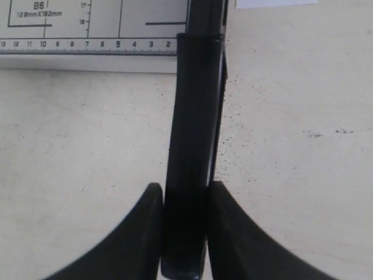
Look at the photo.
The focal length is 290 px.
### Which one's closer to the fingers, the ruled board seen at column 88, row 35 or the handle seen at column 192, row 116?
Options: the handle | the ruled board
the handle

